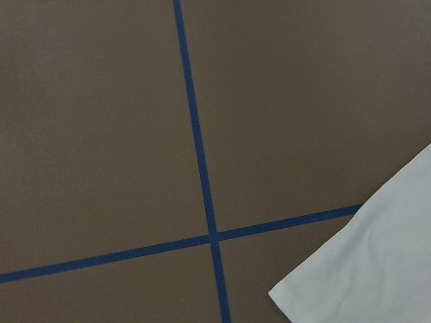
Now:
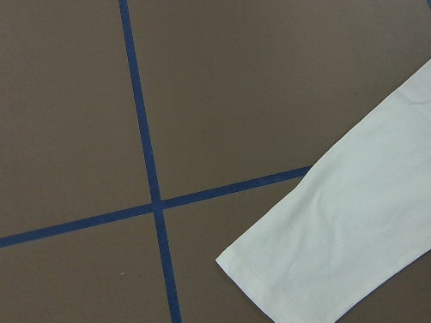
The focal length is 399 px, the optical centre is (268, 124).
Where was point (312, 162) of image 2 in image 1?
[361, 201]
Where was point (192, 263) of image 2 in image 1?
[246, 295]
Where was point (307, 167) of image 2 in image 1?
[357, 206]
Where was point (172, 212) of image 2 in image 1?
[227, 243]
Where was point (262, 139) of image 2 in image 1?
[314, 176]
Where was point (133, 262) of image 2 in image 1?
[191, 291]
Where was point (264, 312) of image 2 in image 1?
out of view
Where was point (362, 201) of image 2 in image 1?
[412, 243]
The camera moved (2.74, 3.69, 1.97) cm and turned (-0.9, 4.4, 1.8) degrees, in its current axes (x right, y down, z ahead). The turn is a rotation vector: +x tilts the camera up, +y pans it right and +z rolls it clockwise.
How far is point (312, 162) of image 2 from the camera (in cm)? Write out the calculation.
In image 1: (361, 201)
Lens distortion: small
With the camera's turn undone = (361, 201) rotated by (0.9, -4.4, -1.8) degrees = (331, 191)
Disparity in y = 191 - 162 = 29 px
Pixels from centre = 191 - 124 = 67 px
Depth = (focal length * move down - pixels from centre * move ahead) / disparity = (399 * 3.69 - 67 * 1.97) / 29 = (1472.31 - 131.99) / 29 = 1340.32 / 29 = 46.2 cm
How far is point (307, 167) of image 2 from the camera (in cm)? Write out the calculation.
In image 1: (357, 206)
Lens distortion: small
With the camera's turn undone = (357, 206) rotated by (0.9, -4.4, -1.8) degrees = (327, 196)
Disparity in y = 196 - 167 = 29 px
Pixels from centre = 196 - 124 = 72 px
Depth = (focal length * move down - pixels from centre * move ahead) / disparity = (399 * 3.69 - 72 * 1.97) / 29 = (1472.31 - 141.84) / 29 = 1330.47 / 29 = 45.9 cm
